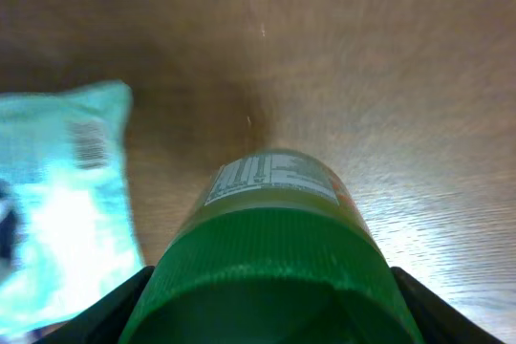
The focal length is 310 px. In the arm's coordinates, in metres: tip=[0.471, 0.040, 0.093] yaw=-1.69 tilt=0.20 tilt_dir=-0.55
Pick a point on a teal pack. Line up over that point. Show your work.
Teal pack: pixel (45, 138)
Where the gripper would land: (256, 190)
Error right in the picture ≈ -0.089 m
Error up in the picture ≈ 0.039 m
Picture right, in the arm's axes = (cos(yaw), sin(yaw)) = (cos(-1.69), sin(-1.69)) = (-0.119, -0.993)
Picture up, in the arm's axes = (-sin(yaw), cos(yaw)) = (0.993, -0.119)
Move = error right * picture right + error up * picture up = -0.089 * (-0.119, -0.993) + 0.039 * (0.993, -0.119) = (0.049, 0.084) m
Goal = tip + move = (0.471, 0.040) + (0.049, 0.084) = (0.520, 0.124) m
Distance to move = sqrt(0.049^2 + 0.084^2) = 0.097 m
Lined up before moving (within 0.02 m)? 0.097 >= 0.02, so no
